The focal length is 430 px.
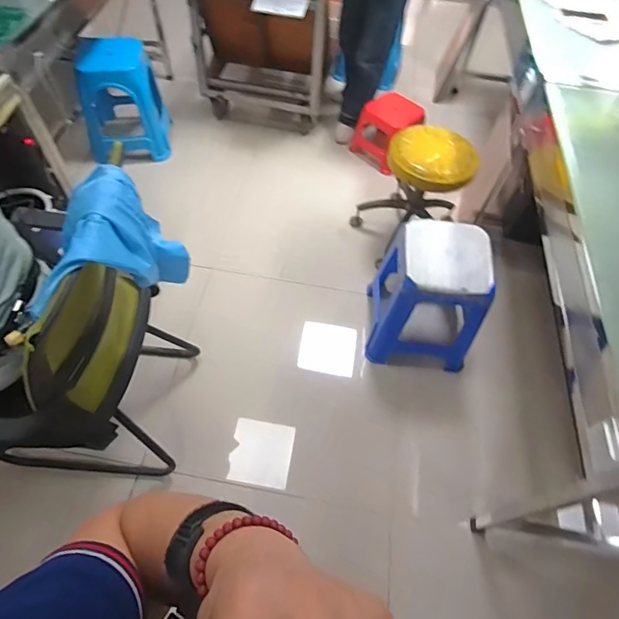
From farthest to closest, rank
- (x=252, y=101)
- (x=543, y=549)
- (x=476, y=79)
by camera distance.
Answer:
(x=476, y=79) > (x=252, y=101) > (x=543, y=549)

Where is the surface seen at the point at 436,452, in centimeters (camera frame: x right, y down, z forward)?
(41.5, 46.6, 143.9)

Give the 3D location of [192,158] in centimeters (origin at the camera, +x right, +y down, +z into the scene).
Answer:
(-56.7, -73.3, 206.4)

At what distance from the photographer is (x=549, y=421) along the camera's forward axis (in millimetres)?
1519

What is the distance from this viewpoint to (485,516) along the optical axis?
4.374 feet

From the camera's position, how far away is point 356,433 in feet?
5.270

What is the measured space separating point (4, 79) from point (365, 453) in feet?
5.360

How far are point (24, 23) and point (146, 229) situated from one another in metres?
1.036

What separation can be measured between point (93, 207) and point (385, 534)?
4.133ft

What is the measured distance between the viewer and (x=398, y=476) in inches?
57.12

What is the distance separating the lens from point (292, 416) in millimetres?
1747

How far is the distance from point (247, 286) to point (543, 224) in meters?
1.065

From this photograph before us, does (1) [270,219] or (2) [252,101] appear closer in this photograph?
(1) [270,219]

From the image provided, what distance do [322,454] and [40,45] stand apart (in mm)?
1705

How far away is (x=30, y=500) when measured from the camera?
1316 mm

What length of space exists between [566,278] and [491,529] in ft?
2.564

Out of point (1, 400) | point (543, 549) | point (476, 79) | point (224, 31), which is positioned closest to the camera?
point (1, 400)

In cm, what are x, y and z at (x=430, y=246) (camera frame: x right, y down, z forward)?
(37.7, -19.8, 135.0)

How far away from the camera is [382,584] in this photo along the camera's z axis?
1.284 m

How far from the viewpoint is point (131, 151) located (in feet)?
6.502

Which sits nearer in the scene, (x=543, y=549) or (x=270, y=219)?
(x=543, y=549)

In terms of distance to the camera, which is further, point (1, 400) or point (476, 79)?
point (476, 79)

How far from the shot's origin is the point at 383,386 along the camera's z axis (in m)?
1.615
